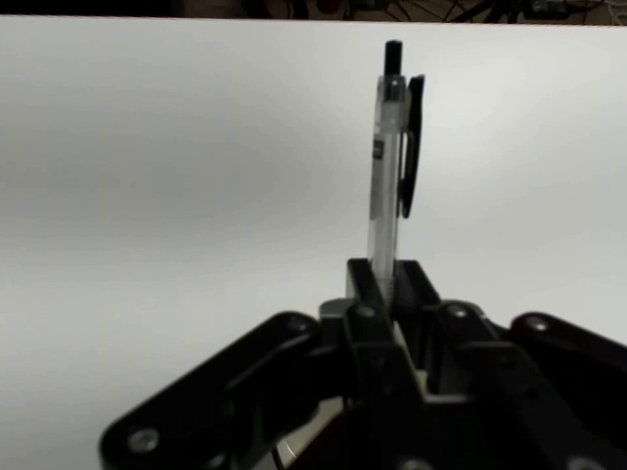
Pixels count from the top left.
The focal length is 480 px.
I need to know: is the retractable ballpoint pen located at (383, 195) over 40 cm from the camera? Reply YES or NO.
NO.
